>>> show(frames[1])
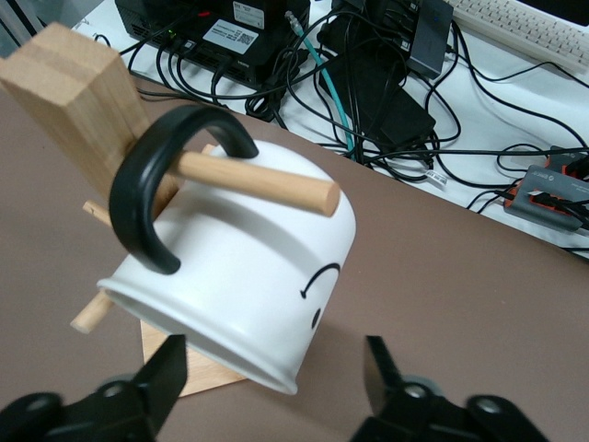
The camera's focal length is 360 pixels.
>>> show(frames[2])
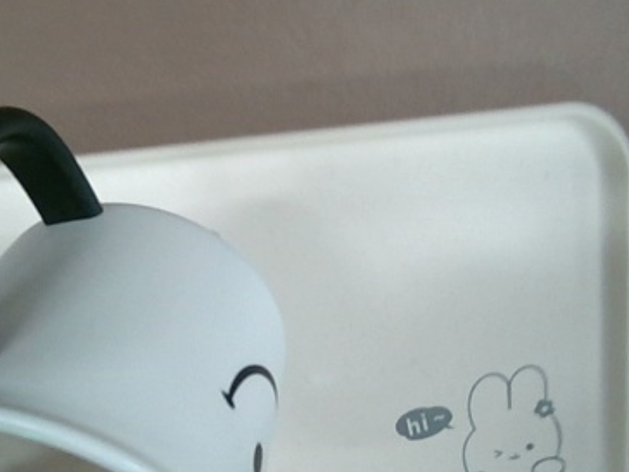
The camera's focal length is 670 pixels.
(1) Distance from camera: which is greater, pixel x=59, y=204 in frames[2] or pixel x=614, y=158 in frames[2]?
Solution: pixel x=614, y=158 in frames[2]
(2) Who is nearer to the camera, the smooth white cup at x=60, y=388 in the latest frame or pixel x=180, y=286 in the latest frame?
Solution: the smooth white cup at x=60, y=388 in the latest frame
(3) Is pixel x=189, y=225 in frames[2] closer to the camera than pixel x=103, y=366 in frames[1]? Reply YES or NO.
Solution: YES
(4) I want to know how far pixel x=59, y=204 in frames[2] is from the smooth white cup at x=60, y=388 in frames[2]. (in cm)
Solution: approximately 5.7 centimeters
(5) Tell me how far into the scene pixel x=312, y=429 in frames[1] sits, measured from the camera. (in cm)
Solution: approximately 36.4 centimeters
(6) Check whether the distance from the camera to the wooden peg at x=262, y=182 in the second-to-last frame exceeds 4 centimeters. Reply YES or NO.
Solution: YES
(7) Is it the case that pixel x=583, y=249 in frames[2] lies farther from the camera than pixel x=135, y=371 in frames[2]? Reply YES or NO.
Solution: YES
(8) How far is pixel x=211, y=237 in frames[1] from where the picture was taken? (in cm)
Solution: approximately 13.2 centimeters
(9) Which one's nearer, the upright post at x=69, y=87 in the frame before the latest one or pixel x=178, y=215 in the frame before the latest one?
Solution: the upright post at x=69, y=87 in the frame before the latest one
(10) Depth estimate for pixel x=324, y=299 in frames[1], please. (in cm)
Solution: approximately 15.4 centimeters
